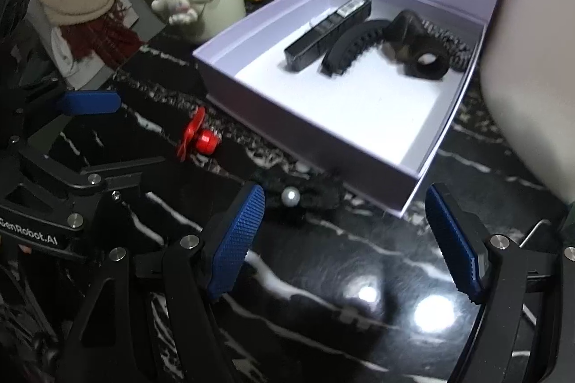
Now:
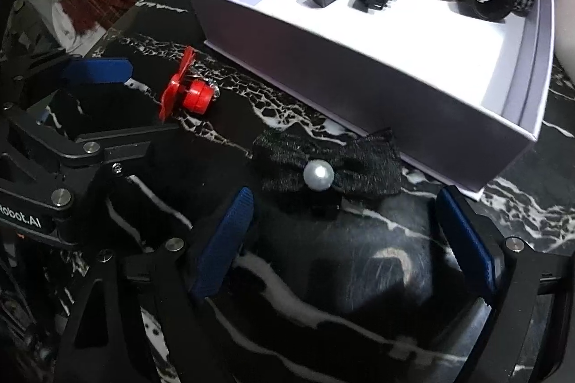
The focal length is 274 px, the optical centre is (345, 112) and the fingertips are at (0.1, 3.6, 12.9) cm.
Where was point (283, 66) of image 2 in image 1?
[266, 123]
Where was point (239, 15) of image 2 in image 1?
[232, 85]
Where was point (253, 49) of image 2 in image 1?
[246, 110]
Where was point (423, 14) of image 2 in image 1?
[374, 78]
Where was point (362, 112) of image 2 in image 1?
[320, 157]
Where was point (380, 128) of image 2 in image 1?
[331, 168]
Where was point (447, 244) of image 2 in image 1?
[378, 246]
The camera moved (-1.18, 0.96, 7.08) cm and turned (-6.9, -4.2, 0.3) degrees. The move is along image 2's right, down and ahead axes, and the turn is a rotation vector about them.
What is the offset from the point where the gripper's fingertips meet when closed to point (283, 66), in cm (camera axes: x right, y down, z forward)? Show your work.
In image 1: (266, 123)
Lens distortion: too large to triangulate
Depth ≈ 14.8 cm
Right of the camera = (x - centre x) * depth / focal length = (283 - 345) * 14.8 / 274 = -3.3 cm
Down from the camera = (y - centre y) * depth / focal length = (66 - 112) * 14.8 / 274 = -2.5 cm
Offset = (right, down, depth) - fingertips = (-3.3, -2.5, 14.8) - (0.1, 3.6, 12.9) = (-3.4, -6.1, 1.9) cm
Would closing now pinch that exact spot? no
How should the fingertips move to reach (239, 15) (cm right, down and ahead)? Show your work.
In image 1: (232, 85)
Lens distortion: too large to triangulate
Depth ≈ 13.6 cm
Right of the camera ≈ -5.8 cm
Down from the camera ≈ -5.3 cm
Offset = (right, down, depth) - fingertips = (-5.8, -5.3, 13.6) - (0.1, 3.6, 12.9) = (-5.9, -8.9, 0.7) cm
Would closing now pinch that exact spot? no
